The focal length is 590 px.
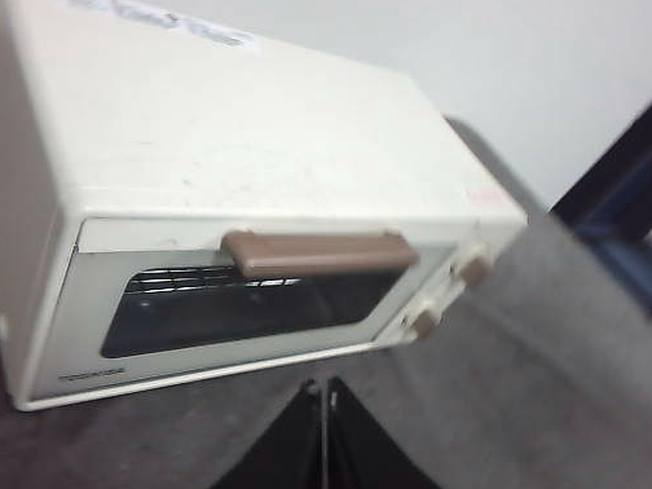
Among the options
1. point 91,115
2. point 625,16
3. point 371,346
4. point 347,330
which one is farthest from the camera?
point 625,16

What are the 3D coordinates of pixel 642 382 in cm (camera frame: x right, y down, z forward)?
(43.5, 19.0, 80.9)

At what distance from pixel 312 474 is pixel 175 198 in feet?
0.723

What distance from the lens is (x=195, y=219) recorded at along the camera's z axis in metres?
0.297

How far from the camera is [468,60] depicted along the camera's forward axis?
1088mm

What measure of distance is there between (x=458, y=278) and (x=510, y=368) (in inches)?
9.54

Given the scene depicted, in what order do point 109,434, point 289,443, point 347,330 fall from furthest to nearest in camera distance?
point 347,330 → point 109,434 → point 289,443

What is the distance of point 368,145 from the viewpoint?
433 mm

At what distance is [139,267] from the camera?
0.310 metres

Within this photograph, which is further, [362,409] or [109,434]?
[109,434]

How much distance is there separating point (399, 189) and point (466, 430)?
29.5 cm

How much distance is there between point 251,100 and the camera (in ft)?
1.296

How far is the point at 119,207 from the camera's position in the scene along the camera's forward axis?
0.272 metres

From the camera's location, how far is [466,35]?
3.384 ft

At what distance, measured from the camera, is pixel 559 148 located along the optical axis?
1522 mm

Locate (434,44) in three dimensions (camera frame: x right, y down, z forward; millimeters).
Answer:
(184, -341, 1010)

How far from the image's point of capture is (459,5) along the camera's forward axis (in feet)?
3.157

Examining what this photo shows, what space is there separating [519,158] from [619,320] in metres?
0.658

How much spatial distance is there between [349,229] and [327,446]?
27.0 centimetres

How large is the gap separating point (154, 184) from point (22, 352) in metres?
0.136

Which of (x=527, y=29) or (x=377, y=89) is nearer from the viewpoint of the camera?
(x=377, y=89)

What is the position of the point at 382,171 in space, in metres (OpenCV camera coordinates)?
(0.040, -0.052, 0.416)

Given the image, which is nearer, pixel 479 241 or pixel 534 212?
pixel 479 241
